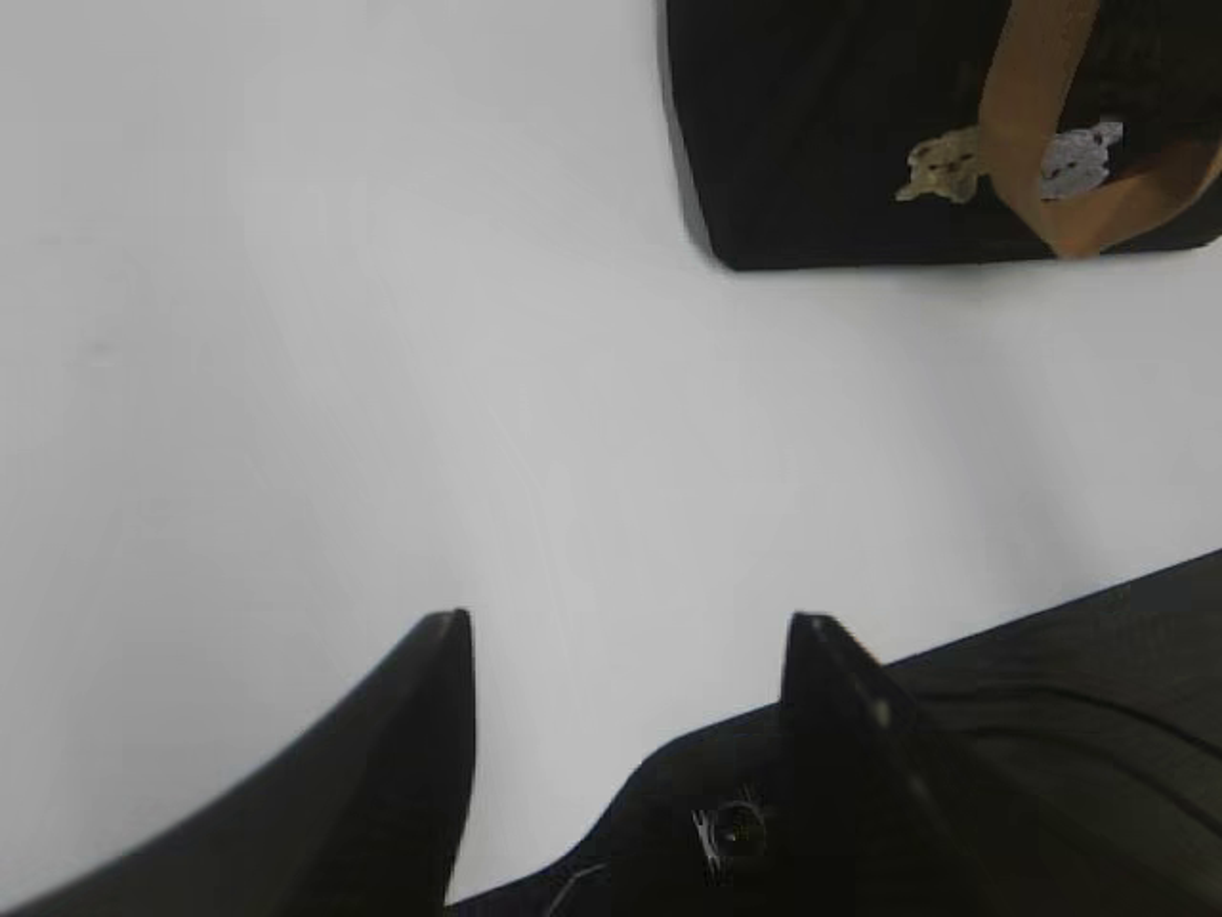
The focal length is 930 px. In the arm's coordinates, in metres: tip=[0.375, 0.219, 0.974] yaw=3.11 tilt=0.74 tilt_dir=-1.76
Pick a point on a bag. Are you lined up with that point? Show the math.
Bag: pixel (842, 136)
Spot straight below the gripper: (531, 751)
Error right in the image: about 0.083 m
Error up in the image: about 0.183 m
Image right, in the arm's axes = (cos(yaw), sin(yaw)) = (cos(3.11), sin(3.11)) = (-1.000, 0.032)
Image up, in the arm's axes = (-sin(yaw), cos(yaw)) = (-0.032, -1.000)
Move = error right * image right + error up * image up = 0.083 * (-1.000, 0.032) + 0.183 * (-0.032, -1.000) = (-0.089, -0.180) m
Target = tip + move = (0.375, 0.219) + (-0.089, -0.180) = (0.286, 0.039) m
Distance to move = sqrt((-0.089)^2 + (-0.180)^2) = 0.201 m
Lined up (within 0.02 m)? 0.201 >= 0.02, so no
